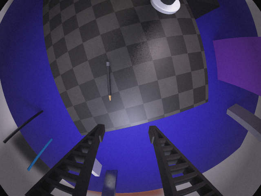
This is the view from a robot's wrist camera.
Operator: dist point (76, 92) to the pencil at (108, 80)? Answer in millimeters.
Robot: 120 mm
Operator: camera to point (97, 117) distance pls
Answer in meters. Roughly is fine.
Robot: 0.31 m
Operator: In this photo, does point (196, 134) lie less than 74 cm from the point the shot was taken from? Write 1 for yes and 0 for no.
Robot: 0
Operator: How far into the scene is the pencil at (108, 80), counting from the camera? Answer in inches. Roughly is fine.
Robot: 10 in
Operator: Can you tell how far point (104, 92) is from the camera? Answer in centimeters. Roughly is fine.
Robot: 28 cm
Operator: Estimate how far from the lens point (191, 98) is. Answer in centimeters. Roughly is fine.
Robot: 29 cm
